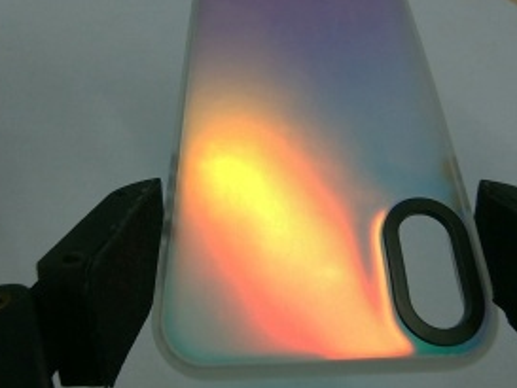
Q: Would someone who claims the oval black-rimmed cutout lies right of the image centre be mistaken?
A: no
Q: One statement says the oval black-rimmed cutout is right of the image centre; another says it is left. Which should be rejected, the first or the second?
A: the second
